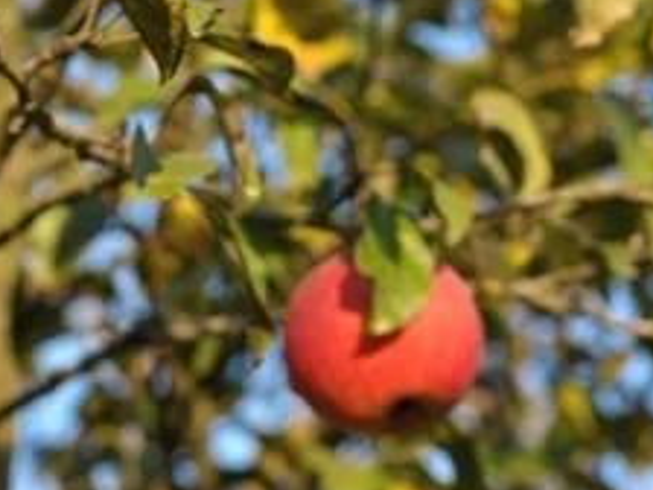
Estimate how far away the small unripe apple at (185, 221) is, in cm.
308.8
